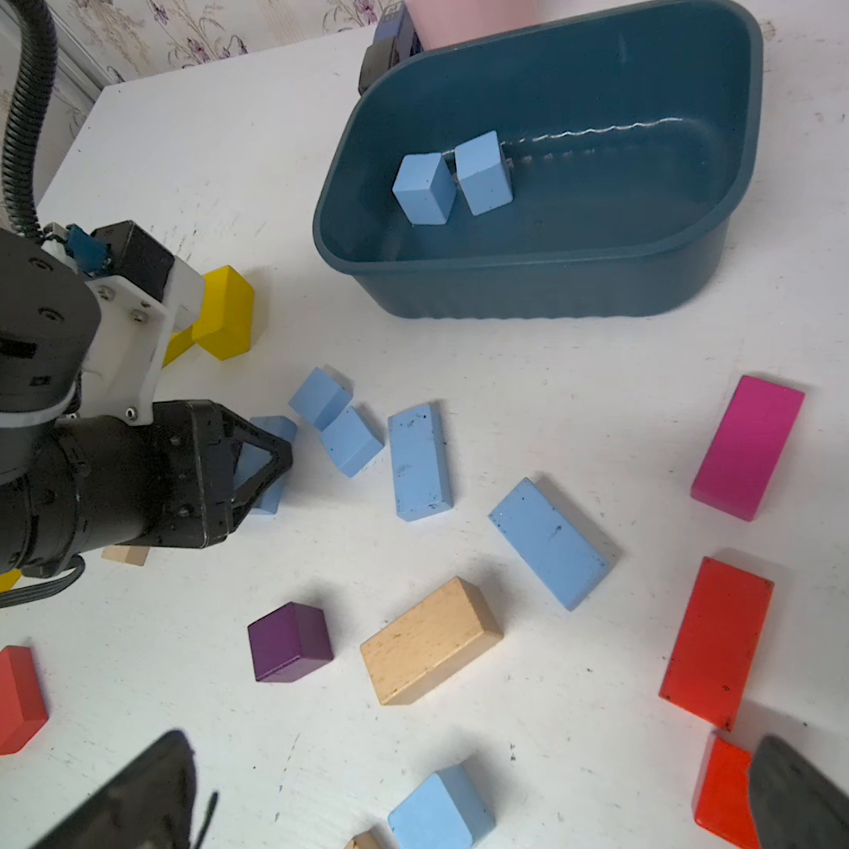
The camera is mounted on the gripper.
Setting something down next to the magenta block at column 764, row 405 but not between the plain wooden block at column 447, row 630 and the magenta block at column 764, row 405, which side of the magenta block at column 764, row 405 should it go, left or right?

right

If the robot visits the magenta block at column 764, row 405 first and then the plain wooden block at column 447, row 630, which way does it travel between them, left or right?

left

